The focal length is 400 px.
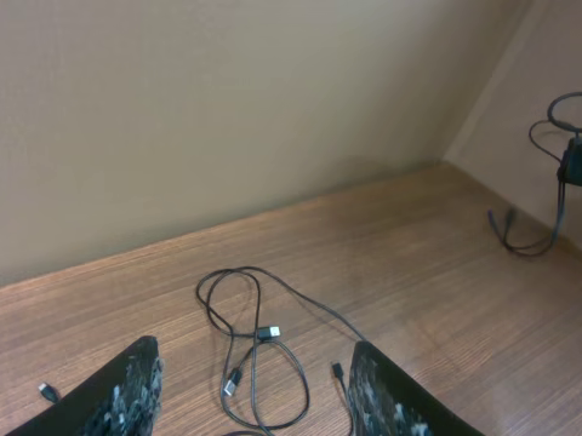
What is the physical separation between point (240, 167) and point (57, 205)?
269 millimetres

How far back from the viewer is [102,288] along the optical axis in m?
0.507

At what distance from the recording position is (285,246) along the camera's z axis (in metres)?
0.649

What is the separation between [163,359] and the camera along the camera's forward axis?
1.490 feet

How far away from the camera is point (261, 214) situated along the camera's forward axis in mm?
698

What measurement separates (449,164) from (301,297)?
2.044ft

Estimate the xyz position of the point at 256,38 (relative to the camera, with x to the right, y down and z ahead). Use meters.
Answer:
(-0.044, -0.225, 0.489)

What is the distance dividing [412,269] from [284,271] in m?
0.226

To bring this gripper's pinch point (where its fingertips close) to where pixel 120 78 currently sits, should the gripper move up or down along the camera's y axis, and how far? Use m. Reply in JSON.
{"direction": "up", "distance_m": 0.188}

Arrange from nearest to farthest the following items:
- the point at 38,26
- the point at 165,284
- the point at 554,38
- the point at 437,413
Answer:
the point at 437,413 → the point at 38,26 → the point at 165,284 → the point at 554,38

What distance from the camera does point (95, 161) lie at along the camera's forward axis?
1.518 feet

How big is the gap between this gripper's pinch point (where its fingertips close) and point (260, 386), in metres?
0.399

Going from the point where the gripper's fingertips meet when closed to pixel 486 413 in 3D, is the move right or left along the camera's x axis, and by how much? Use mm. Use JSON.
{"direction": "right", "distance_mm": 250}

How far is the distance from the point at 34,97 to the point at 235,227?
0.354 m

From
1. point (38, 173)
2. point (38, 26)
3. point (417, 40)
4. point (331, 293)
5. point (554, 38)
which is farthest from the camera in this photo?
point (554, 38)

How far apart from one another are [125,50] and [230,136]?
196 millimetres

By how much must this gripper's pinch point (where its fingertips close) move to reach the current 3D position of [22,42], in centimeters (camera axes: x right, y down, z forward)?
(-23.9, -19.6, 24.7)

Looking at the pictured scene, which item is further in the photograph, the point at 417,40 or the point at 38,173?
the point at 417,40

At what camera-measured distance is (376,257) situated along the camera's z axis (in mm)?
679

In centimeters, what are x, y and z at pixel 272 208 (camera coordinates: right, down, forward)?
(-3.6, -1.7, 73.2)

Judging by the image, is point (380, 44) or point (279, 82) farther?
point (380, 44)

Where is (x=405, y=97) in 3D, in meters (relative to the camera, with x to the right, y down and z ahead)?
(0.216, -0.230, 0.765)

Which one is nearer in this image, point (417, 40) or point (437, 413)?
point (437, 413)

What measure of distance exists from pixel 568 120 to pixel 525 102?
3.49 inches

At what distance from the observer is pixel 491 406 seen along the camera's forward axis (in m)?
0.512

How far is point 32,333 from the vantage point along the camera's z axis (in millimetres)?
438

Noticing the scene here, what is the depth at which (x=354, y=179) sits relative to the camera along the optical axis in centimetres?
84.8
